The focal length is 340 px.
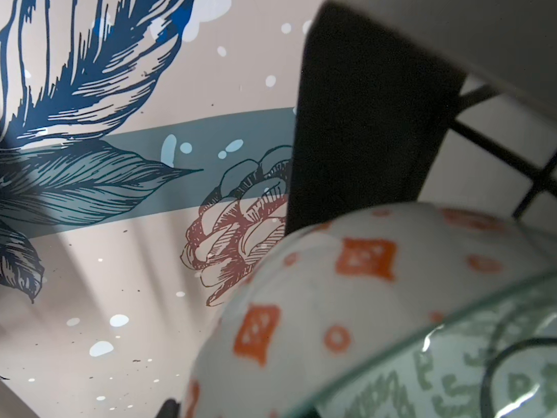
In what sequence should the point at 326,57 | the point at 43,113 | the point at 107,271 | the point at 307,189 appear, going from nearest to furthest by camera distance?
1. the point at 326,57
2. the point at 307,189
3. the point at 43,113
4. the point at 107,271

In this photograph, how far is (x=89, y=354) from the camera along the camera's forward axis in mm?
419

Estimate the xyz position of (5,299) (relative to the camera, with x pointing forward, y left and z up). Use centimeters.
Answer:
(31.7, 28.0, -8.7)

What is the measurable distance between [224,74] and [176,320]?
1.004 ft

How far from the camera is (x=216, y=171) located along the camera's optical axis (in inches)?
12.04

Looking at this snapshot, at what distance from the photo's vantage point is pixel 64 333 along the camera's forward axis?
0.38 metres

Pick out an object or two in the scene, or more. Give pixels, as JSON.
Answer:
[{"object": "orange-diamond bowl", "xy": [305, 299]}]

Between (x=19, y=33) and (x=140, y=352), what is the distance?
39.1 centimetres

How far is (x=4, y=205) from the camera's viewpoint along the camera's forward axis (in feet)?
0.84

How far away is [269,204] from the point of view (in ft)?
1.15

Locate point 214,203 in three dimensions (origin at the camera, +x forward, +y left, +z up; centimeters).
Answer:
(33.0, 6.3, 0.4)

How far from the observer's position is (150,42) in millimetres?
223

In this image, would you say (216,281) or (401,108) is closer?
(401,108)

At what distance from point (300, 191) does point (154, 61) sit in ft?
0.59

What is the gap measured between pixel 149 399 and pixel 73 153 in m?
0.46

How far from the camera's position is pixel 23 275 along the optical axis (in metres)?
0.31

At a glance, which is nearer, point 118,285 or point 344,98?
point 344,98

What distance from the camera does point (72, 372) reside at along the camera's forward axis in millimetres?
432
